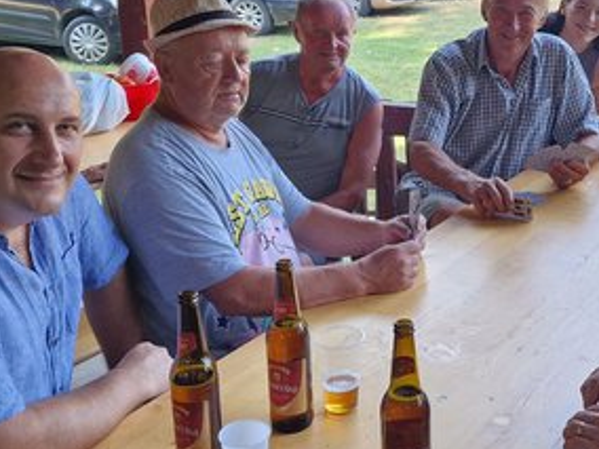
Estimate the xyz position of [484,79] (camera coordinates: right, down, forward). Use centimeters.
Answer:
(59, -47, 281)

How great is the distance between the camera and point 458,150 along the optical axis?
113 inches

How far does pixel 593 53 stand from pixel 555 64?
76 cm

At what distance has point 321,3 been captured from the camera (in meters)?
2.88

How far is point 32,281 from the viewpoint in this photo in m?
1.55

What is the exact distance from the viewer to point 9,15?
10312mm

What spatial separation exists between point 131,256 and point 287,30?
8.73 m

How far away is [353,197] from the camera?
304cm

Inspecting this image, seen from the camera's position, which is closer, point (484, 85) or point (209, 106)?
point (209, 106)

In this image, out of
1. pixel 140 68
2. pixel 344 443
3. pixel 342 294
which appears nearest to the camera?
pixel 344 443

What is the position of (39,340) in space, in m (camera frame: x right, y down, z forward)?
(-0.41, 0.18, 1.56)

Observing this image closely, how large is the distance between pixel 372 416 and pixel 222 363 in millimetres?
332

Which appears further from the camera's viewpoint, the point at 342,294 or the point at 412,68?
the point at 412,68

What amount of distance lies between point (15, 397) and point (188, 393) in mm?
261

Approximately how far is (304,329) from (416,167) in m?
1.42

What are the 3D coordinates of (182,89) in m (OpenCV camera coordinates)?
(-0.25, -0.29, 2.00)

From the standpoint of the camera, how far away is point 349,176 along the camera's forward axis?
3057mm

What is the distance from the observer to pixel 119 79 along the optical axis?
3.81 m

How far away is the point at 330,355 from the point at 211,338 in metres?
0.42

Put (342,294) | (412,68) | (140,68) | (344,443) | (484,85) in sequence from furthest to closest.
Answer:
(412,68), (140,68), (484,85), (342,294), (344,443)

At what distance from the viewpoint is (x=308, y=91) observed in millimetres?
2983

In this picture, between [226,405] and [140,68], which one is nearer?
[226,405]

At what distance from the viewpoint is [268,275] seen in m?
1.78
